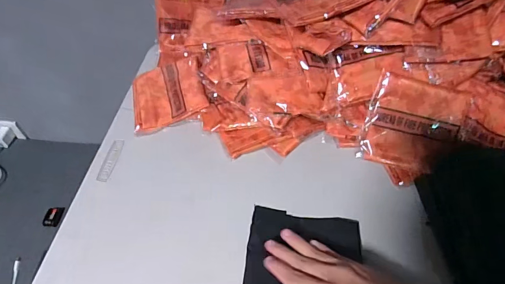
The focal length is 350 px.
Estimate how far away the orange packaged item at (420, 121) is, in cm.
49.1
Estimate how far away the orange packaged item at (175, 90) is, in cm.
58.3
